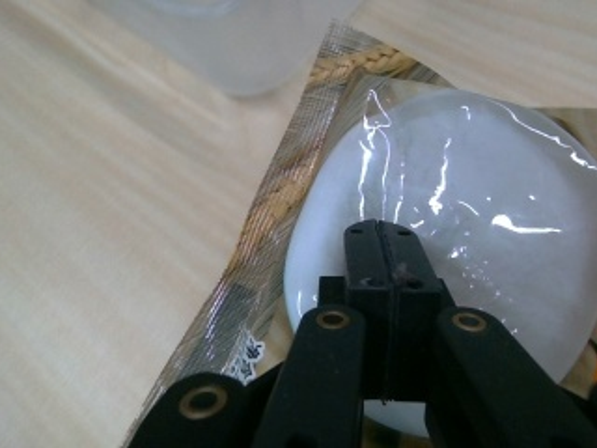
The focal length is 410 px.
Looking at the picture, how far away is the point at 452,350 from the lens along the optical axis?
6.1 centimetres

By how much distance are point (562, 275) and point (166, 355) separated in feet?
0.400

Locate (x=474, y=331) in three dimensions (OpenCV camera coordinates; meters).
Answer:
(0.029, 0.018, 0.065)

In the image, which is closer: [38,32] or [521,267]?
[521,267]

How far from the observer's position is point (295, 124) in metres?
0.147

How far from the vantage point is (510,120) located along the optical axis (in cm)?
12.5

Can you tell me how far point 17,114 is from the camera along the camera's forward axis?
0.580 feet

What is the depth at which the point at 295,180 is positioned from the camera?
5.30 inches

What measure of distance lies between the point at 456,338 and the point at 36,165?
0.555ft

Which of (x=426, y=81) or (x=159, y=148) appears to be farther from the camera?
(x=159, y=148)

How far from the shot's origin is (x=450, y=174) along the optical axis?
124mm

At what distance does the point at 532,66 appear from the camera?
0.155 meters

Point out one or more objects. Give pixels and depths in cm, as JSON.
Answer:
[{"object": "bun packet", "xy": [500, 224], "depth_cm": 11.6}]

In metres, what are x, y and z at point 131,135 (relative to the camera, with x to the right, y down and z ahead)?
(-0.065, -0.035, 0.166)

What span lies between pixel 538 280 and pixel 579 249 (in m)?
0.015

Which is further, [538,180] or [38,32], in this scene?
[38,32]

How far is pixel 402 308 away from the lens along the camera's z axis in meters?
0.073

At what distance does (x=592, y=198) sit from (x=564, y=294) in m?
0.031
